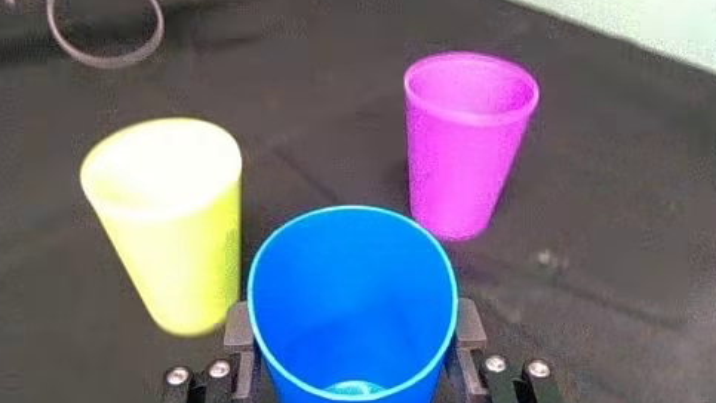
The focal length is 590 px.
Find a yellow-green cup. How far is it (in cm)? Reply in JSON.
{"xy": [157, 181], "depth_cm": 26.3}
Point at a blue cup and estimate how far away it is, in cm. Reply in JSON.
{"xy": [353, 285], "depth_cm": 20.6}
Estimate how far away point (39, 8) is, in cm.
58.3
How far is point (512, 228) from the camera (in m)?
0.33
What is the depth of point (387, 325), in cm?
21.4
